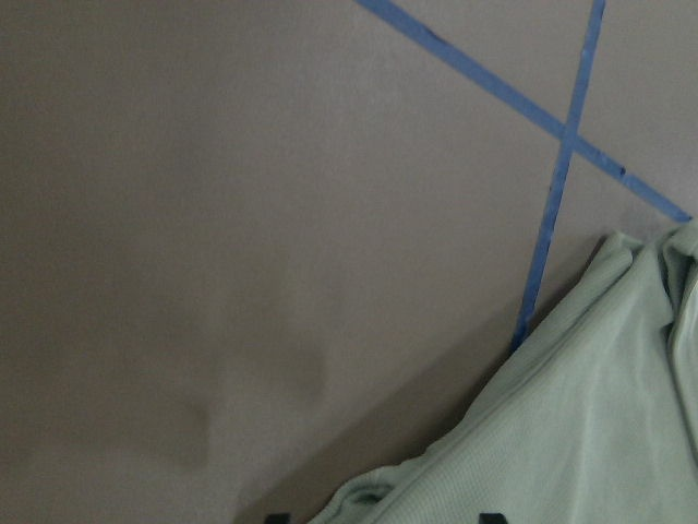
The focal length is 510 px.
Input: Estimate the distance from the camera to the surface at (x=442, y=91).
Output: about 23.3 cm
Input: Judging from the image, how far is the surface at (x=670, y=95) from the surface at (x=190, y=88)?
Output: about 30.8 cm
Input: Order the surface at (x=300, y=231) and the surface at (x=670, y=95) by distance to the camera: which is closest?
Output: the surface at (x=300, y=231)
Input: In this picture, how far from the camera is the surface at (x=190, y=88)?
Output: about 17.9 cm
Input: Is the surface at (x=481, y=203) farther from the camera than the surface at (x=683, y=40), or is it the other way around?
Output: the surface at (x=683, y=40)
